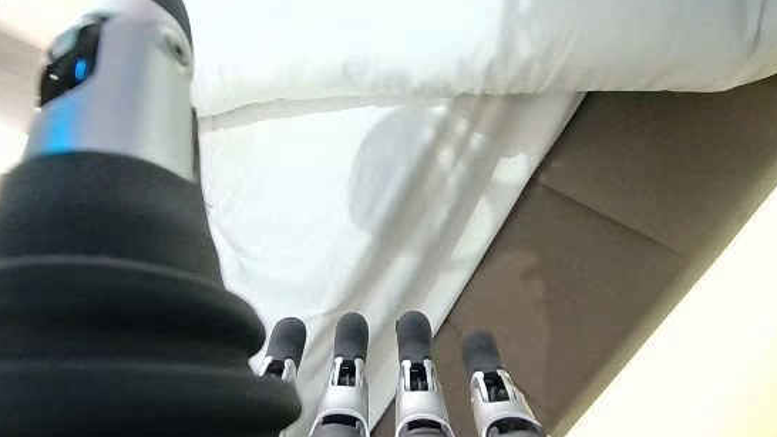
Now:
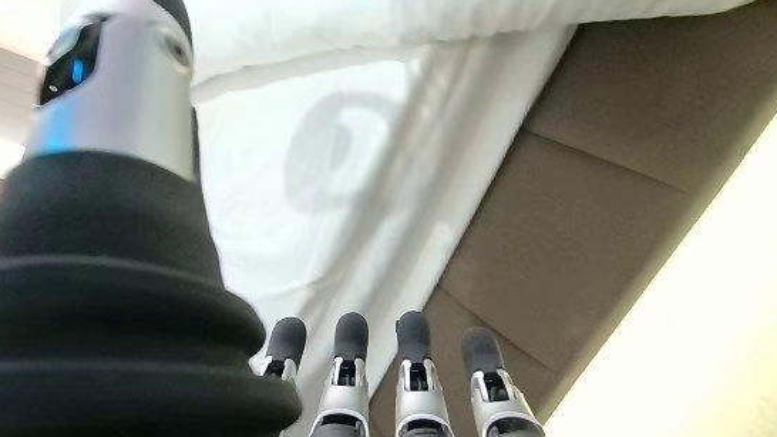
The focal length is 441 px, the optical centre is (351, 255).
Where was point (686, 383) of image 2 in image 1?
[686, 434]
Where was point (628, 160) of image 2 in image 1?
[631, 218]
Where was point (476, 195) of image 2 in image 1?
[486, 238]
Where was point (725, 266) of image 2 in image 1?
[728, 322]
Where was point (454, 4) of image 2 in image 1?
[471, 72]
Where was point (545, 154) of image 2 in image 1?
[553, 206]
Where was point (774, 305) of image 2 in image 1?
[775, 364]
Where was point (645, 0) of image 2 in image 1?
[648, 78]
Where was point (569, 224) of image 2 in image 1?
[574, 273]
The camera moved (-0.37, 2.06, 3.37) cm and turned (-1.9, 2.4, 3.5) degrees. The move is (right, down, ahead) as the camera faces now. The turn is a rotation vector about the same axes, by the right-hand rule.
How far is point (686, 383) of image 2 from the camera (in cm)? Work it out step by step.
Match in image 1: (686, 434)
Lens distortion: too large to triangulate
Estimated depth: about 51.5 cm
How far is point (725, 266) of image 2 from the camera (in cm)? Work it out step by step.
Match in image 1: (728, 322)
Lens distortion: too large to triangulate
Estimated depth: about 51.5 cm
